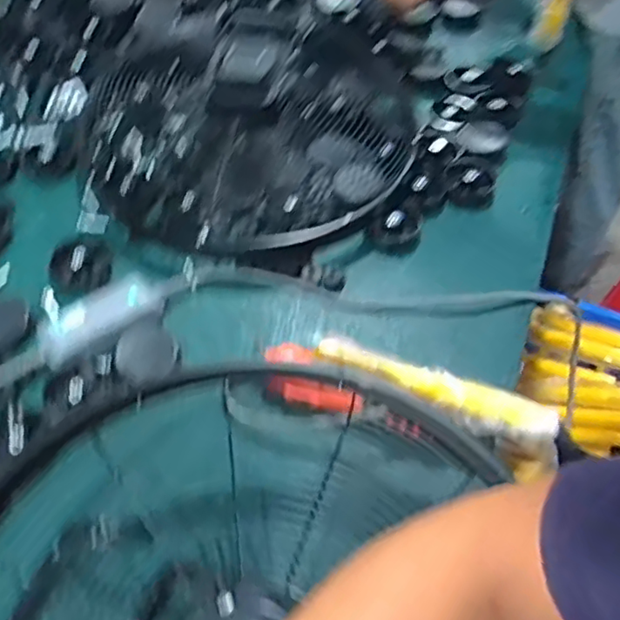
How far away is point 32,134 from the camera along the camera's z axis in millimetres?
807

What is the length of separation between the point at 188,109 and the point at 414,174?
12.63 inches

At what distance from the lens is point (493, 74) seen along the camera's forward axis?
2.938 ft

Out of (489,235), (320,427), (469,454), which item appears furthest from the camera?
(489,235)

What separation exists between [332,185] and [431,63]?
1.041 ft

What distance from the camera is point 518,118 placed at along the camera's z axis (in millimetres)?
852

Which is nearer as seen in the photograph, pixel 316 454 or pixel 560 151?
pixel 316 454

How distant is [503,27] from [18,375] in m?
0.900

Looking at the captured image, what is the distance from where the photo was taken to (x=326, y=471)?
58.3 cm

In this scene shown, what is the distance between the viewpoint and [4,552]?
20.48 inches

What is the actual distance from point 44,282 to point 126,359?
15.8 cm

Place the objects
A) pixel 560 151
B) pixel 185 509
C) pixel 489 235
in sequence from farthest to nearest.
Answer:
1. pixel 560 151
2. pixel 489 235
3. pixel 185 509

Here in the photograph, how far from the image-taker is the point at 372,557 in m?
0.380

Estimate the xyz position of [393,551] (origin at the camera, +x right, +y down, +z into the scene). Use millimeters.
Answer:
(52, 150, 377)

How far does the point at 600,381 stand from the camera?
2.813 feet

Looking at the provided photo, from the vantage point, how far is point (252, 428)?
59.3cm

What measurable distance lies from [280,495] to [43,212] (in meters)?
0.445

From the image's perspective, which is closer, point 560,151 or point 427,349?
point 427,349

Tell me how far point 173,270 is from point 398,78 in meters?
0.438

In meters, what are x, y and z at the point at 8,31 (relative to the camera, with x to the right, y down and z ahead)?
(-0.444, -0.409, 0.896)

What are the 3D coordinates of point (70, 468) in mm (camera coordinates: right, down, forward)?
(-224, 148, 569)

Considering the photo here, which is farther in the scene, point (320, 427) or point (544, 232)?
point (544, 232)

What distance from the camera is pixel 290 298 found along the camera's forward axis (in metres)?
0.693
